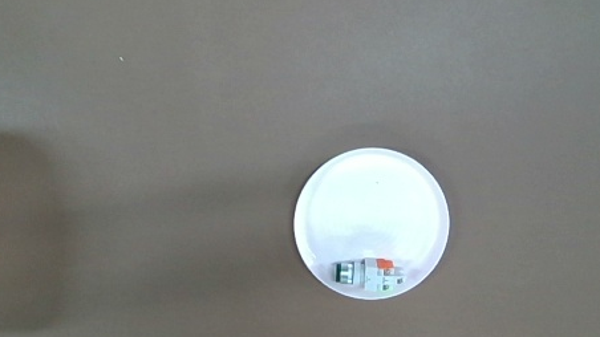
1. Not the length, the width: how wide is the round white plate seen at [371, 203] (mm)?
184 millimeters
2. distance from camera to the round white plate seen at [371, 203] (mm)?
622 millimeters
